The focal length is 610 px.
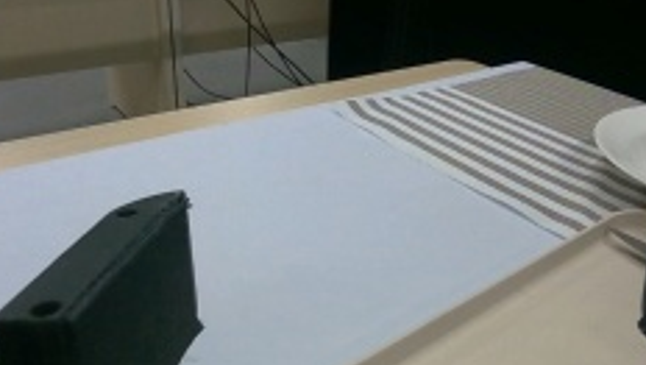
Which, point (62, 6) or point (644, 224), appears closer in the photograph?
point (644, 224)

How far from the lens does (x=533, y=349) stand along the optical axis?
28.4cm

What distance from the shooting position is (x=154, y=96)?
147.3 cm

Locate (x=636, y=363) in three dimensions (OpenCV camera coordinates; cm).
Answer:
(15.0, 8.7, 27.7)

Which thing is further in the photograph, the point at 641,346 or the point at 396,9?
the point at 396,9

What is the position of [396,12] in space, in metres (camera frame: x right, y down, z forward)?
(0.156, -0.355, 1.253)

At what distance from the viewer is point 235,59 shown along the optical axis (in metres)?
1.550

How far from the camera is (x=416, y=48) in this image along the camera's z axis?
1.251 m

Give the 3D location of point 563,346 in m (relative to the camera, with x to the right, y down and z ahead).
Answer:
(0.118, 0.080, 0.286)

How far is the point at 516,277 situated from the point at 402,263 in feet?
0.213

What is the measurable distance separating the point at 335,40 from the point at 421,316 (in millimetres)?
1136

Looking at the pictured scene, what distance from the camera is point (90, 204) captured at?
0.389m

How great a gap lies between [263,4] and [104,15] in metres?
0.386

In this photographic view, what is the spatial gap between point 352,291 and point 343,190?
11.1 centimetres

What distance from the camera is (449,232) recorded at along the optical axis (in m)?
0.379

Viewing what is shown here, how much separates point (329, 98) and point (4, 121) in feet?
3.297

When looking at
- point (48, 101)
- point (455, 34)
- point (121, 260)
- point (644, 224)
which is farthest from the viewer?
point (48, 101)

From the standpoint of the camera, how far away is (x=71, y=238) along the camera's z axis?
0.357 metres

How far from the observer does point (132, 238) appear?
0.083 metres

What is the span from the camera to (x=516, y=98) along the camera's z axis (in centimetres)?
61.3

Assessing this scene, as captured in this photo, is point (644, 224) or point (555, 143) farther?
point (555, 143)

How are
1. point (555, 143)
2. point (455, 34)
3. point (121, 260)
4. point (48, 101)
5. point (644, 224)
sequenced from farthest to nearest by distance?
point (48, 101) > point (455, 34) > point (555, 143) > point (644, 224) > point (121, 260)

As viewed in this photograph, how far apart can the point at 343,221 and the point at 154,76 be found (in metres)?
1.174
